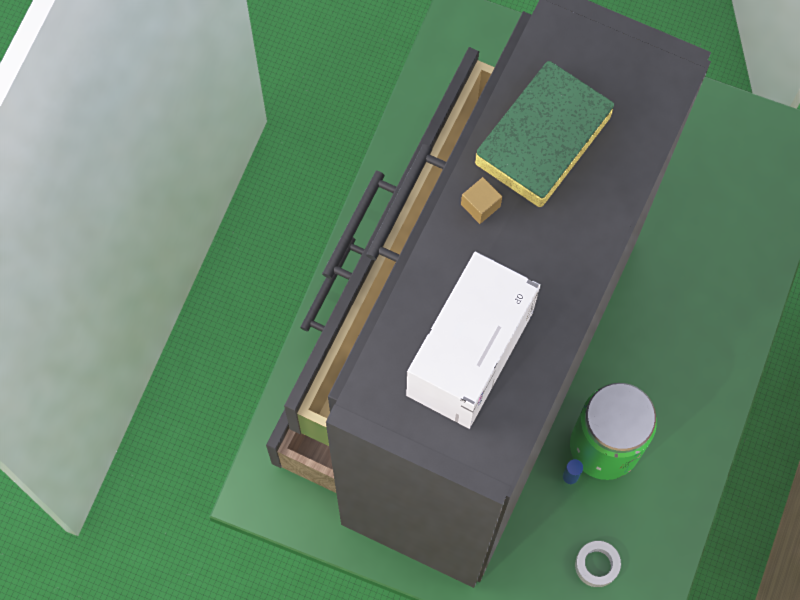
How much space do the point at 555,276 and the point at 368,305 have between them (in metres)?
0.262

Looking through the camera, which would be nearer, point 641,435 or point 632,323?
point 641,435

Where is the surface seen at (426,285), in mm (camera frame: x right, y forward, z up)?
(24, 1452, 13)

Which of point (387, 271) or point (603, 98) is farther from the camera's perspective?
point (387, 271)

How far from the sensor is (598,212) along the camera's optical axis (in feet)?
4.839

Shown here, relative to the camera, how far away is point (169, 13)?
2.053 metres

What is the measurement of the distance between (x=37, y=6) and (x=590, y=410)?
0.723m

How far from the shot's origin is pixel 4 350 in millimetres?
1910

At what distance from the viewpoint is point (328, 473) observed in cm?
179.4

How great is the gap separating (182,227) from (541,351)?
1163 millimetres

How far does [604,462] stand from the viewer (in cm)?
180.9

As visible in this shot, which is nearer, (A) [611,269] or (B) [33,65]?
(A) [611,269]

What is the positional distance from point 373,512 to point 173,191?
822 millimetres

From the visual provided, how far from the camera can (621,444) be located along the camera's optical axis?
1.761m

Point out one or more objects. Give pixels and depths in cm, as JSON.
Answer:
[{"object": "cube", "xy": [481, 200], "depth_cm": 145.1}, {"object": "box", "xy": [471, 339], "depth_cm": 135.3}]

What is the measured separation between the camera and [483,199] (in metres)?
1.451

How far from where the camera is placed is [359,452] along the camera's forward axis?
146.3cm

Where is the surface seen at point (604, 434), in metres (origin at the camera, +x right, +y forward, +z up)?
(0.222, 1.764, -0.146)
